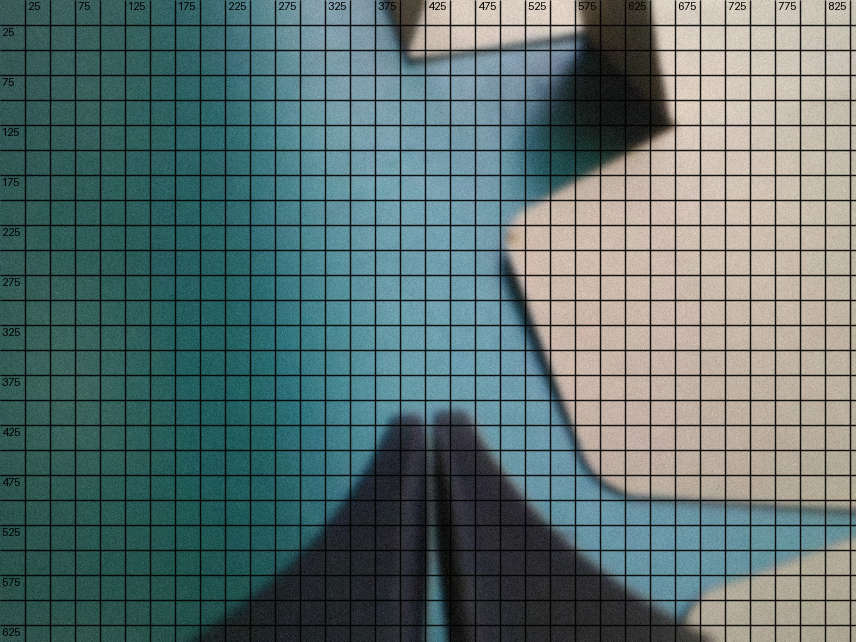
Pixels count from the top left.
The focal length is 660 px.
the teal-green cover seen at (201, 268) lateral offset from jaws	Left: 9.7 cm.
